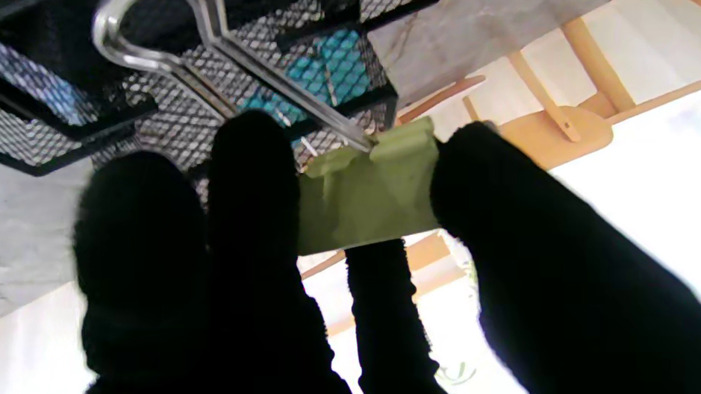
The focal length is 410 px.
Work out how far the spot at pixel x=31, y=276 is from the green binder clip near x=368, y=192. Give it in inches. 17.6 inches.
Estimate depth: the green binder clip near x=368, y=192. Give it in inches. 4.3 inches.
Am I right that the spot at pixel x=403, y=116 is closer to the camera than the spot at pixel x=320, y=182, or not? (Y/N) N.
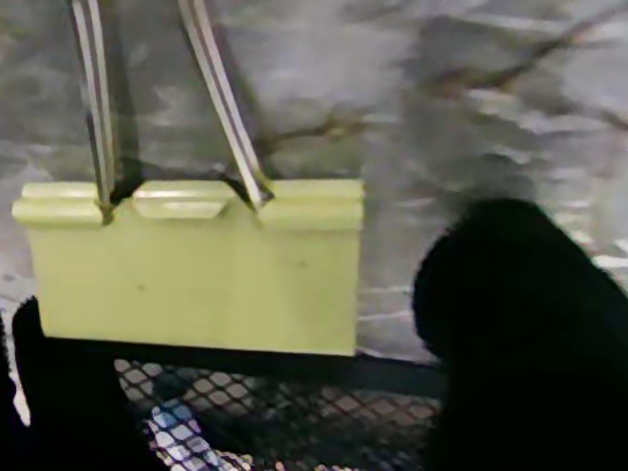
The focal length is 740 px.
Work out how far the spot at pixel x=176, y=177 is from the pale-yellow binder clip near x=191, y=257. Give it in inches. 0.5 inches.
Estimate depth: the pale-yellow binder clip near x=191, y=257. Give it in inches. 4.3 inches.
Am I right that the spot at pixel x=309, y=468 is closer to the camera than the spot at pixel x=22, y=77, or not? (Y/N) N.
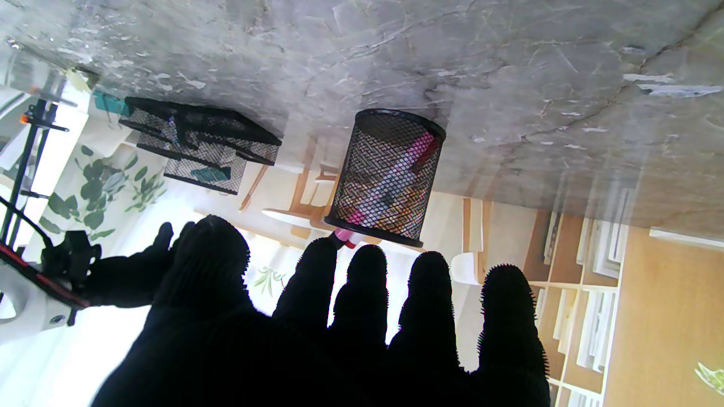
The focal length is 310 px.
Work out how far the cup near x=387, y=176 is from the spot at pixel x=646, y=129. Give it in inches. 6.4 inches.
Estimate depth: the cup near x=387, y=176. Give it in inches. 10.0 inches.
Am I right that the spot at pixel x=646, y=129 is closer to the camera than the spot at pixel x=356, y=154, or not? (Y/N) Y.
